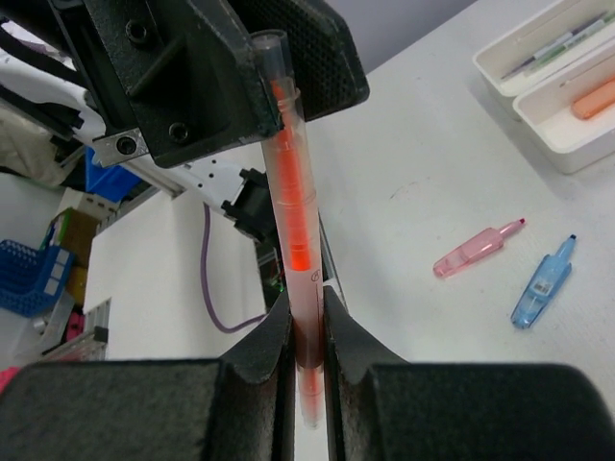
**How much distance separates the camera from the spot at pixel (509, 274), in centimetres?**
41.7 cm.

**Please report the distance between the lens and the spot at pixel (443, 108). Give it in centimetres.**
55.5 cm.

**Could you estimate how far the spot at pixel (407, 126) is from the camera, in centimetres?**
57.6 cm.

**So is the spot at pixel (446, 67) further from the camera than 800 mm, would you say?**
No.

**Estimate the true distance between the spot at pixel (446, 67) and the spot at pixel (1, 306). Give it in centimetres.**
246.6 cm.

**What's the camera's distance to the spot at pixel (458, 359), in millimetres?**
409 mm.

